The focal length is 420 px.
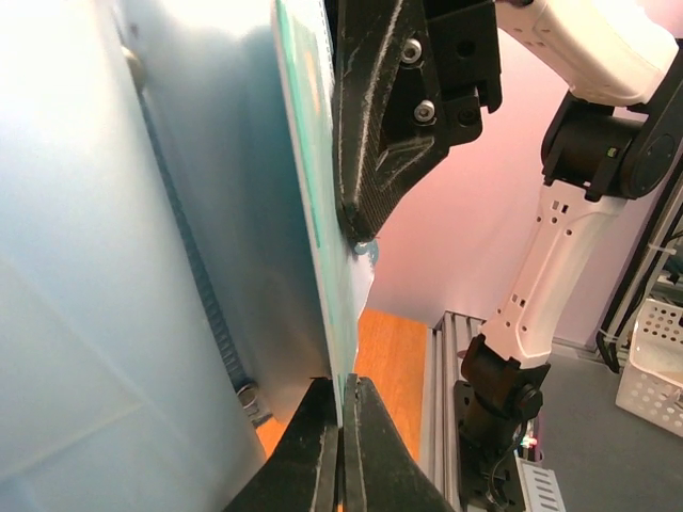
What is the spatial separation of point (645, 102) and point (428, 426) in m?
0.43

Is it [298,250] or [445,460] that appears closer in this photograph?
[298,250]

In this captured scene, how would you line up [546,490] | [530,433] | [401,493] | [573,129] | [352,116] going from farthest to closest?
[530,433] > [546,490] > [573,129] > [352,116] > [401,493]

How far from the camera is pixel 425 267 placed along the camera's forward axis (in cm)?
79.5

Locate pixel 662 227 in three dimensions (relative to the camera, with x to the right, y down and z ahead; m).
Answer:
(0.512, -0.040, 0.654)

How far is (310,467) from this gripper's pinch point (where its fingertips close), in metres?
0.04

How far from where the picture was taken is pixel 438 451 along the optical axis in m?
0.51

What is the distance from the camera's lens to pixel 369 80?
108mm

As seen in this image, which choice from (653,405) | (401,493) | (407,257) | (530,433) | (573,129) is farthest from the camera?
(407,257)

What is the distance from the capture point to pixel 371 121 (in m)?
0.11

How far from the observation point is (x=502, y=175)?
70.5cm

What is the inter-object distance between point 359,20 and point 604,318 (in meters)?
0.82

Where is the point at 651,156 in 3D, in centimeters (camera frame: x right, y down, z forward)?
(26.1, -8.0, 34.4)

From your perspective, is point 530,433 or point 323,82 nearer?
point 323,82

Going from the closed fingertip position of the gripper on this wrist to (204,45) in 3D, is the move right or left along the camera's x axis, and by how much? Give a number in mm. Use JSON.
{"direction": "left", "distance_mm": 25}

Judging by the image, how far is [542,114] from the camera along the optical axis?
65.8 cm

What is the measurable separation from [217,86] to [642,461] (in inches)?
27.89

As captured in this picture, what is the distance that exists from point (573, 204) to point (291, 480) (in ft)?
1.34

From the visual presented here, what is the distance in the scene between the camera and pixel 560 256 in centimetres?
40.0

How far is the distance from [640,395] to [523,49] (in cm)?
54.6

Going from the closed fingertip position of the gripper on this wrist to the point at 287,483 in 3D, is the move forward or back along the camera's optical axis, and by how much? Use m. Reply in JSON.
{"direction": "back", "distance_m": 0.043}

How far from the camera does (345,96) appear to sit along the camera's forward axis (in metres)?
0.11

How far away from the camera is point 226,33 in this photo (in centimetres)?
7.5

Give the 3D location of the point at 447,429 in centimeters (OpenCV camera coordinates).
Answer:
(14.4, 23.2, 54.6)

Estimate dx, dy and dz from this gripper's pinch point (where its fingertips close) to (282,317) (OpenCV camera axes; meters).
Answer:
(-0.014, -0.018, 0.005)

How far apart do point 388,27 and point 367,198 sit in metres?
0.05

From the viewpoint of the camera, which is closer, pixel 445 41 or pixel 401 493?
pixel 401 493
